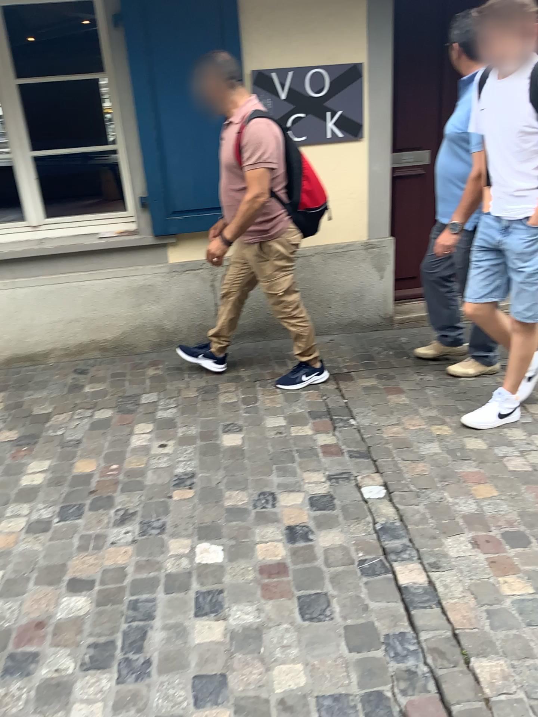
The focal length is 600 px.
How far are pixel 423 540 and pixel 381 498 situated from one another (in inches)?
10.2

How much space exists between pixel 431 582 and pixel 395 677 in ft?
1.21

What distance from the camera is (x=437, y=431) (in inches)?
105

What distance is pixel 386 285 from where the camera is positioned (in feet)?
12.4

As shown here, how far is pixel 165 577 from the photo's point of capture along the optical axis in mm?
1910

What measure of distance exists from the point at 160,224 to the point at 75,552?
182 cm

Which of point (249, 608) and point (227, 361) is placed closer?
point (249, 608)

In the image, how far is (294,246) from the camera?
9.61 feet

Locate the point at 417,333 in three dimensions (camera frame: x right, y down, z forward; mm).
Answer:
(929, -108, 3705)

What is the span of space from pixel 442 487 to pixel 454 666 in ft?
2.62

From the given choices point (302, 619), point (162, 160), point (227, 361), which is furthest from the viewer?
point (227, 361)

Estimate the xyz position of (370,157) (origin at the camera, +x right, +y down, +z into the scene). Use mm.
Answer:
(592, -1124, 3461)

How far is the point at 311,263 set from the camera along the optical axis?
3.54 m

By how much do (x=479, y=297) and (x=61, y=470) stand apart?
1.91 metres

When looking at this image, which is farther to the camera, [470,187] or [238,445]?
[238,445]

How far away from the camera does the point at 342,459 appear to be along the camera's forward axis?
2.48 m

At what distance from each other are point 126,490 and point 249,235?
1.24m

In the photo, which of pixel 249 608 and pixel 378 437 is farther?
pixel 378 437

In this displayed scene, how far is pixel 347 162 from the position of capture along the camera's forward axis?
344cm

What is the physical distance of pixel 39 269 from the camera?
3.23m

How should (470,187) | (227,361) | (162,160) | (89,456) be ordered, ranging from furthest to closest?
(227,361), (162,160), (89,456), (470,187)

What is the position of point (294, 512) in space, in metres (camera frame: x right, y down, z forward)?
(0.10, 0.59, 2.17)

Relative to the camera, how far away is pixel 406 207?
3.81 m
